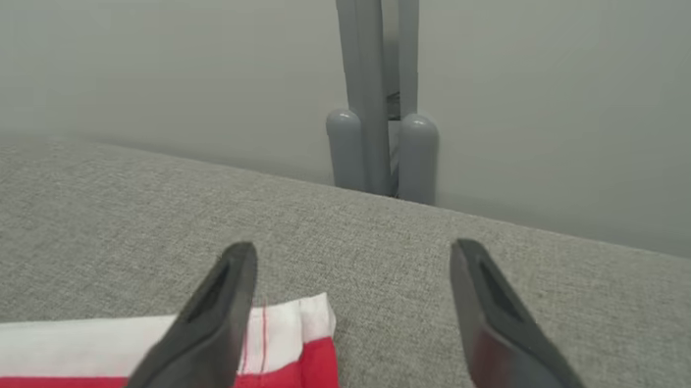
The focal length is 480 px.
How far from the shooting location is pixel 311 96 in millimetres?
527

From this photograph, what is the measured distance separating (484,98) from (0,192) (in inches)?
14.72

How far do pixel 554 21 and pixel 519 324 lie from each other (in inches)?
13.90

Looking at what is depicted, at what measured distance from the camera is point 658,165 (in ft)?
1.366

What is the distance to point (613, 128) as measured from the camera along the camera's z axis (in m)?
0.415

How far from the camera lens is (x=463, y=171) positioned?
51.8 centimetres

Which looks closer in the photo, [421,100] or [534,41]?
[534,41]

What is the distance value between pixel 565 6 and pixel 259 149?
380 millimetres

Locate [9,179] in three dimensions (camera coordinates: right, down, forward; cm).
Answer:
(-18.4, -0.8, 26.3)

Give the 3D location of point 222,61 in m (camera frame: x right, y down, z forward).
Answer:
(-0.135, -0.145, 0.533)

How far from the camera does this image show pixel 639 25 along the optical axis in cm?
35.3

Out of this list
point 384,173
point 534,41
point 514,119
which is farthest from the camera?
point 384,173

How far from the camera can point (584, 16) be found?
36.1 cm

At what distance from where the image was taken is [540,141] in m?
0.455

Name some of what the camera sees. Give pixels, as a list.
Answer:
- grey metal post (372, 19)

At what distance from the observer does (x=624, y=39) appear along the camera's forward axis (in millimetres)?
364

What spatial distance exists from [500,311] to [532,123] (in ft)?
1.305
